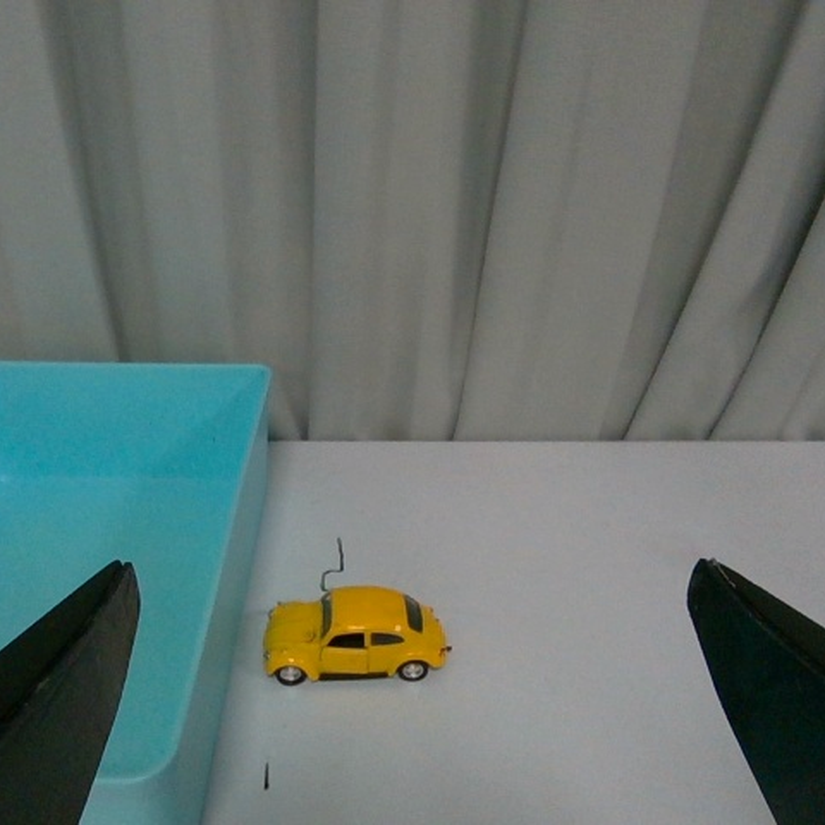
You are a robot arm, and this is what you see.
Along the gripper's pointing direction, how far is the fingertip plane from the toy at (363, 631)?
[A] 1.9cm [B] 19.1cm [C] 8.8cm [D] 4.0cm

[B] 19.1cm

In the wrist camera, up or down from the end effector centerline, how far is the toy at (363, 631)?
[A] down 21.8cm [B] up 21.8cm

[A] down 21.8cm

